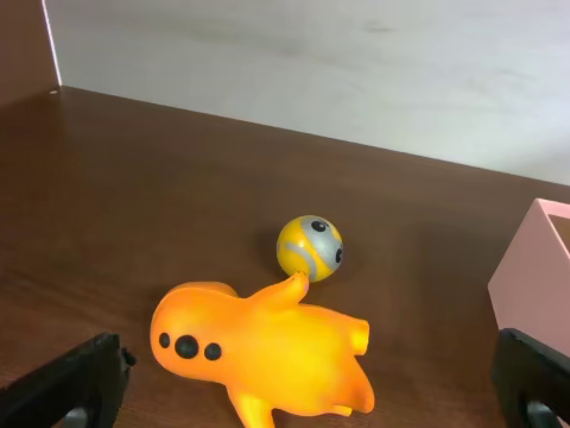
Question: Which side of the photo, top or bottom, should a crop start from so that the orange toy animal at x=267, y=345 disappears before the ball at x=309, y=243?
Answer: bottom

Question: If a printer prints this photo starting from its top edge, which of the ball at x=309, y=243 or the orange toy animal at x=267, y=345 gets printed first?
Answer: the ball

